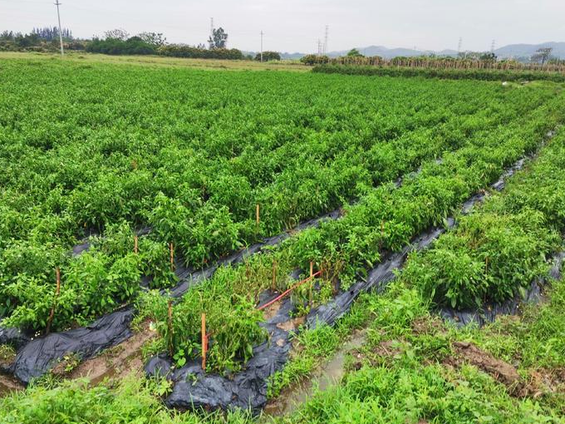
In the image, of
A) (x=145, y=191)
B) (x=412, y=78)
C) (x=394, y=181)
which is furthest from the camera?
(x=412, y=78)

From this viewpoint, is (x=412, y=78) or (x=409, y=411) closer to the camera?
(x=409, y=411)

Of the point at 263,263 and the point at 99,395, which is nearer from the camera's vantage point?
the point at 99,395

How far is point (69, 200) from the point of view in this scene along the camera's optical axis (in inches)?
332

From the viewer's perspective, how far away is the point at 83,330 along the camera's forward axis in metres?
5.50

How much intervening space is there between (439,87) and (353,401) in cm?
3896

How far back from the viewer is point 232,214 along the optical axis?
28.1 feet

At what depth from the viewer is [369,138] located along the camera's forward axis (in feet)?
53.7

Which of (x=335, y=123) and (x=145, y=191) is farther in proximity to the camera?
(x=335, y=123)

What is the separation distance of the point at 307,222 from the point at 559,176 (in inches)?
288

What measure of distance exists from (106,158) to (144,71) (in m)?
38.2

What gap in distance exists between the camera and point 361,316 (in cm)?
604

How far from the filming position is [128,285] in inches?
244

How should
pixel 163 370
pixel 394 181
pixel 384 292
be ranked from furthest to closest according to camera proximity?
pixel 394 181 > pixel 384 292 > pixel 163 370

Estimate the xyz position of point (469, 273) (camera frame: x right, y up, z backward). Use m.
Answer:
(3.00, -1.00, -6.16)

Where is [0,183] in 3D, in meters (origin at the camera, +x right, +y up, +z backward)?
(-7.54, 0.76, -10.41)

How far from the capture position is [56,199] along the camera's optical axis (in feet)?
28.3

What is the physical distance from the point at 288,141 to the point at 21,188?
358 inches

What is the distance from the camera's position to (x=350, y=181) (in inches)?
430

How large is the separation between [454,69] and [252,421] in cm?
5987

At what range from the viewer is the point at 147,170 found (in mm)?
10777

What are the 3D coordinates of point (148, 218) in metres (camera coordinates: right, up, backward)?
(-2.87, -0.14, -8.29)

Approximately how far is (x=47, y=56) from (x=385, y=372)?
71.7m
